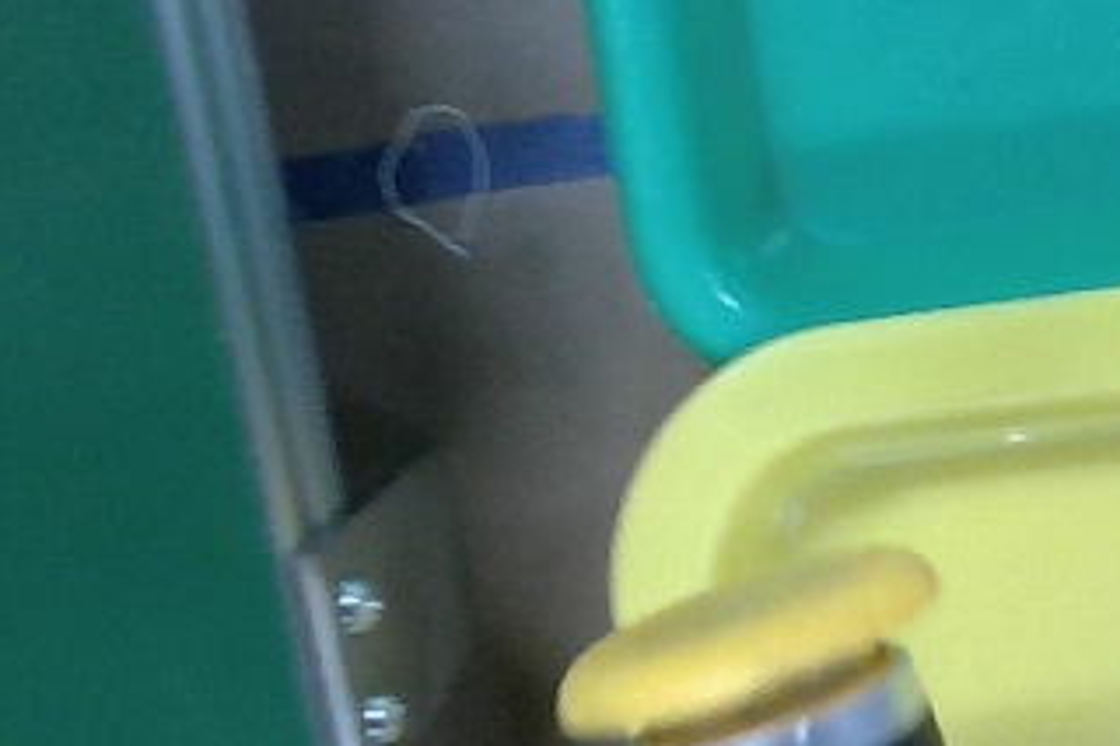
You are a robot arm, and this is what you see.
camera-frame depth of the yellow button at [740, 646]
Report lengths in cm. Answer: About 15 centimetres.
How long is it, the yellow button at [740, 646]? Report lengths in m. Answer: Best guess, 0.04 metres.
